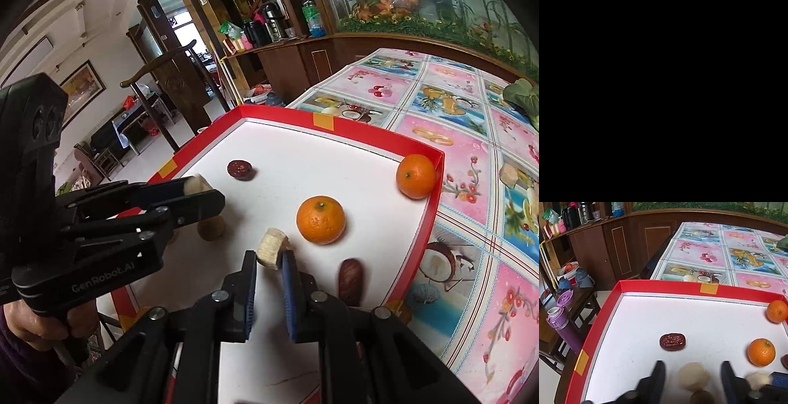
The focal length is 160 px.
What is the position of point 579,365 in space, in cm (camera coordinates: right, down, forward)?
(-8.8, 5.8, 13.5)

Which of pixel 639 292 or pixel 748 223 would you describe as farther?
pixel 748 223

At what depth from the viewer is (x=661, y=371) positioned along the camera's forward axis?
0.359 feet

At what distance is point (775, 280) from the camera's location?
275 millimetres

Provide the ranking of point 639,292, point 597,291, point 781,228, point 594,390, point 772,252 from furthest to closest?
1. point 597,291
2. point 781,228
3. point 772,252
4. point 639,292
5. point 594,390

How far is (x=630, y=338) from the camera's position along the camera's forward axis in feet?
0.605

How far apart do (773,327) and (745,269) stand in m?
0.171

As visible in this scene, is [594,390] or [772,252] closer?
[594,390]

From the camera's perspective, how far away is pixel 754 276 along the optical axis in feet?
0.948

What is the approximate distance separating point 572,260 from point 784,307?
6.684 ft

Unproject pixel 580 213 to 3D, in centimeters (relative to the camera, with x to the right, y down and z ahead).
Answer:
(-86.6, -90.6, 123.2)

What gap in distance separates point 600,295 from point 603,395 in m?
1.570

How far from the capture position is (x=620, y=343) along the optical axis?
0.592 feet

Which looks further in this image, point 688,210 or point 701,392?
point 688,210

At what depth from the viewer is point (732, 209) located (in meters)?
1.063

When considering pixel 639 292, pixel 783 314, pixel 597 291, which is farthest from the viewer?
pixel 597 291

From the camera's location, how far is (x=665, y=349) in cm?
16.9

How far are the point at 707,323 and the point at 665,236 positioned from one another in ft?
4.114

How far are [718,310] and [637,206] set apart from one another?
1.361 metres

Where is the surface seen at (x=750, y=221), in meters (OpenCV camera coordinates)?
(0.656, -0.698, 1.014)

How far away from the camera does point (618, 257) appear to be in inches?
55.76

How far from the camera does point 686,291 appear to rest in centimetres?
22.7

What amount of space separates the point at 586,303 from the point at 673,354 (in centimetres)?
73.3
